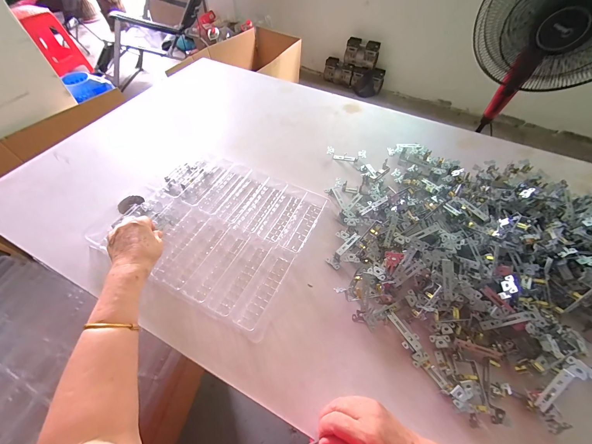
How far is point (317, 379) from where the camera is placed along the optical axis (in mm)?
407

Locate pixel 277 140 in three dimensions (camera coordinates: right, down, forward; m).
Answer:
(-0.056, -0.255, 0.788)

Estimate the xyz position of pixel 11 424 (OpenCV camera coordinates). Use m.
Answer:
(-0.510, 0.363, 0.453)

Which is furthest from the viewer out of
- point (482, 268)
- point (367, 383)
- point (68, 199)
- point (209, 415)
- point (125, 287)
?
point (209, 415)

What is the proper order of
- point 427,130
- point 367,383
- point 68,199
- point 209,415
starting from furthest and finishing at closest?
point 209,415 > point 427,130 > point 68,199 > point 367,383

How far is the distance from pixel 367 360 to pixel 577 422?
12.97 inches

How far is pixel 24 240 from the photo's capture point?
542 millimetres

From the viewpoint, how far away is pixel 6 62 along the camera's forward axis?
1256 millimetres

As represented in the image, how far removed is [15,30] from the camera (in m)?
1.249

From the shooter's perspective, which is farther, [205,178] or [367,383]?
[205,178]

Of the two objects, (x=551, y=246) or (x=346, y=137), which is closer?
(x=551, y=246)

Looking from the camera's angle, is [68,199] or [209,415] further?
[209,415]

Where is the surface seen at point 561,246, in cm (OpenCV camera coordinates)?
(51.3, 4.8, 48.8)

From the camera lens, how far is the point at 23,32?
4.180ft

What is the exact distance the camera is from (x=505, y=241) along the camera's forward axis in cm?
49.8

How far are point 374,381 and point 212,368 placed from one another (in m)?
0.268

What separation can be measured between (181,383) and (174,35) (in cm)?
250.9

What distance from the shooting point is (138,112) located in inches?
33.09

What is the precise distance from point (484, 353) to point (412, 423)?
6.38 inches

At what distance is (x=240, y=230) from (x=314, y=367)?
0.308 m

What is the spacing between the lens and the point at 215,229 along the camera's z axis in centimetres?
57.1

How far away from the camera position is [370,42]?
2291 millimetres

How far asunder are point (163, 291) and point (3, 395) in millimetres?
349
